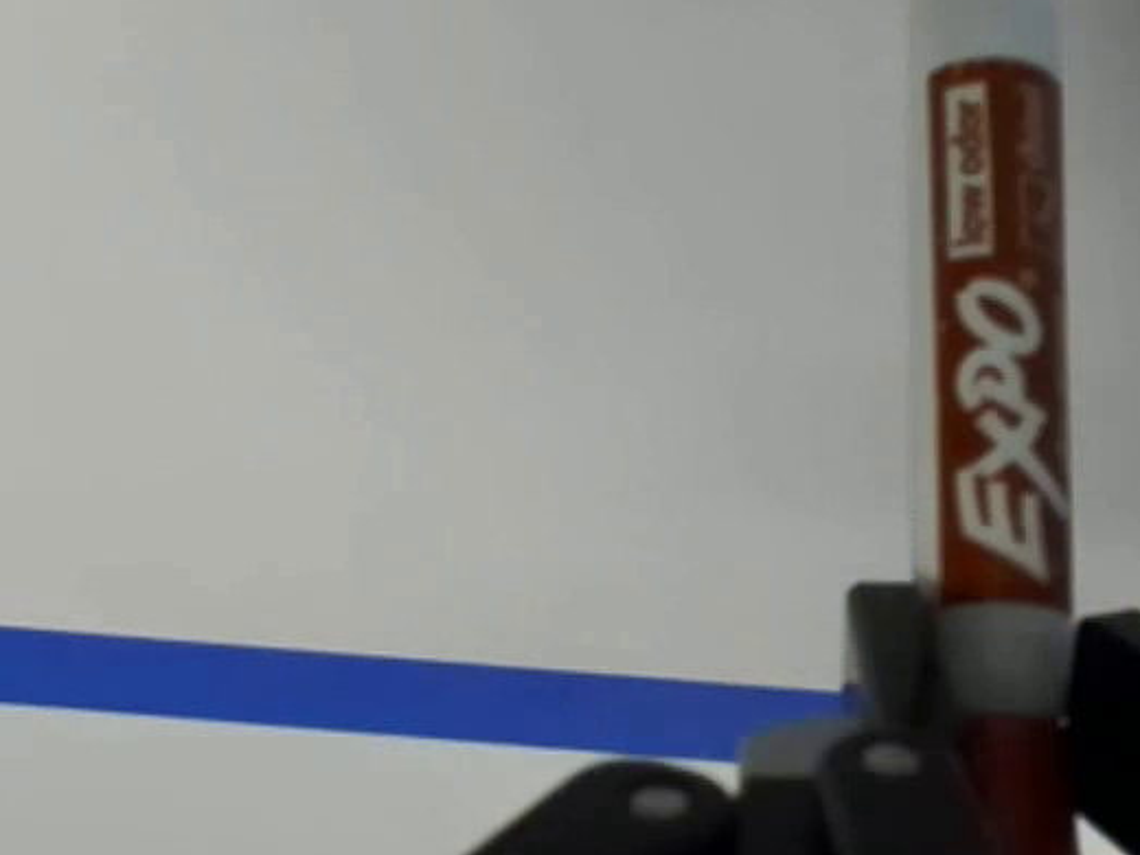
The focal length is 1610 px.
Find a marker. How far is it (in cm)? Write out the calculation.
Location: (987, 308)
Opposite edges: (915, 443), (1067, 439)
Apparent size = √((1067 − 915)² + (443 − 439)²) = 152 px
Actual size ≈ 1.6 cm
Distance from the camera = focal length × actual size ÷ apparent size = 1610 × 1.6 ÷ 152 = 16.9 cm
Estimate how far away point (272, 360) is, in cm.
29.9
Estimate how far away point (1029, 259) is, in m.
0.177
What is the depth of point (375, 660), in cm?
34.6
